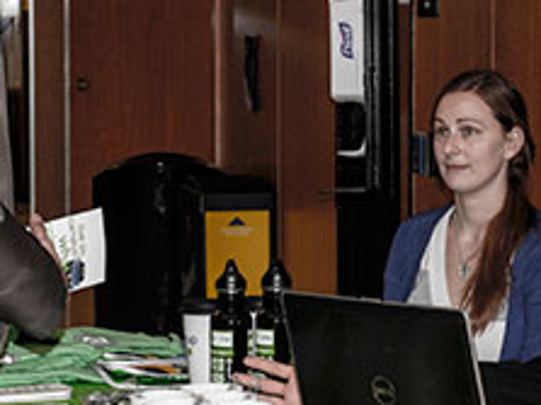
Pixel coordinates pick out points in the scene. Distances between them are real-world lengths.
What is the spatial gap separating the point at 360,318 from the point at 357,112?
10.3 feet

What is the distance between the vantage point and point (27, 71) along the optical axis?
9.15m

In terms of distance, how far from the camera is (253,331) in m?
2.98

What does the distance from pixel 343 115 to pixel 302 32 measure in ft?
5.39

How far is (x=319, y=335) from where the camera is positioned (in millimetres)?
2437

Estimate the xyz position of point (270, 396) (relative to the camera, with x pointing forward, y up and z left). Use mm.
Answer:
(2761, -306, 0)

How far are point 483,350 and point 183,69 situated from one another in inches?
225

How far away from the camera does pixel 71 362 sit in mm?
3418

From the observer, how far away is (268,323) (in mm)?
2976

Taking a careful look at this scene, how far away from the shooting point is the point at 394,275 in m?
3.84

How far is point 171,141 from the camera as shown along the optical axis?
9.11 m

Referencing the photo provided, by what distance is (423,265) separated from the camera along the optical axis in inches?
148

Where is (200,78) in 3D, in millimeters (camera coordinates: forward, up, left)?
(9185, 651, 370)

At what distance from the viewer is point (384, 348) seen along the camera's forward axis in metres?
2.33

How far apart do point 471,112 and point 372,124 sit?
1.71m

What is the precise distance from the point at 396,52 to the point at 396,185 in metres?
0.47

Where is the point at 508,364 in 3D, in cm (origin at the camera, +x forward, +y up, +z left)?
(298, -28, -40)

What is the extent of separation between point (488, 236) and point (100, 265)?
955 mm
